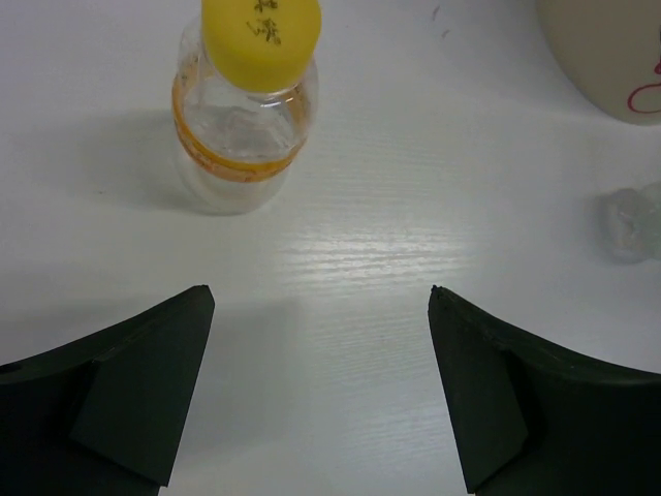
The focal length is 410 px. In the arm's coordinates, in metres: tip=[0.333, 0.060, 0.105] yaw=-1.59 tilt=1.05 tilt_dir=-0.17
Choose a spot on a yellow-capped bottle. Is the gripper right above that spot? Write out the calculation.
Yellow-capped bottle: pixel (244, 88)
Where the gripper would land: (281, 305)
Offset right in the picture ~ -0.029 m
Offset up in the picture ~ 0.058 m
Picture right, in the arm's axes = (cos(yaw), sin(yaw)) = (cos(-1.59), sin(-1.59)) = (-0.019, -1.000)
Picture up, in the arm's axes = (-sin(yaw), cos(yaw)) = (1.000, -0.019)
Move = offset right * picture right + offset up * picture up = -0.029 * (-0.019, -1.000) + 0.058 * (1.000, -0.019) = (0.059, 0.028) m
Target = tip + move = (0.333, 0.060) + (0.059, 0.028) = (0.392, 0.088) m
Length of the move = sqrt(0.059**2 + 0.028**2) = 0.065 m
Lined up (within 0.02 m)? 0.065 >= 0.02, so no
